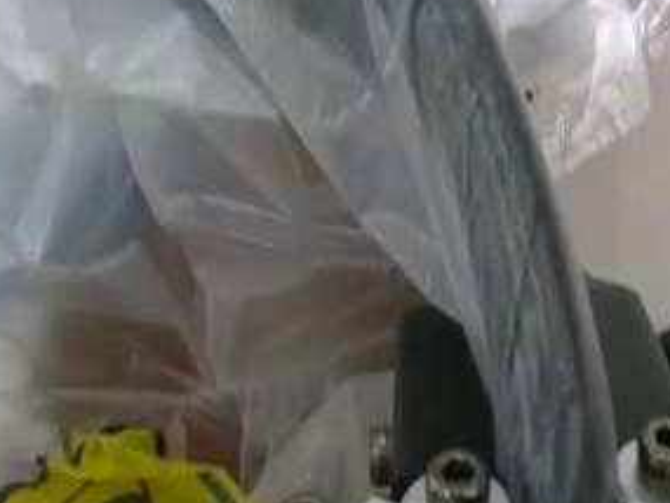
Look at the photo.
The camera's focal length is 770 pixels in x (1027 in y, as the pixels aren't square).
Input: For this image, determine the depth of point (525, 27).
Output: 332 millimetres
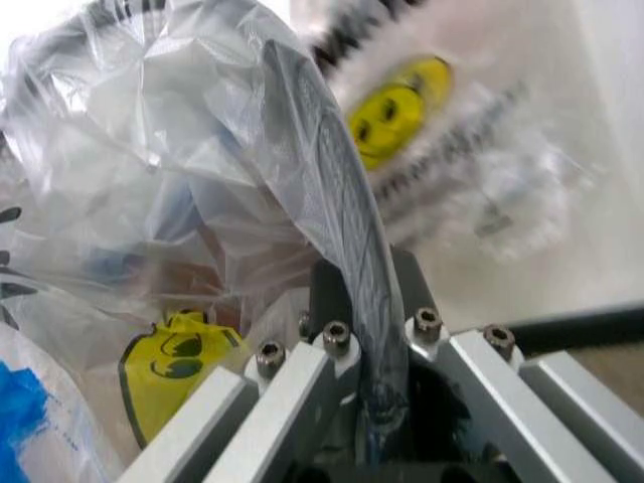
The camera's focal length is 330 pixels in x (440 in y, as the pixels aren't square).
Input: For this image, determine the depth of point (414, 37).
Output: 340 millimetres
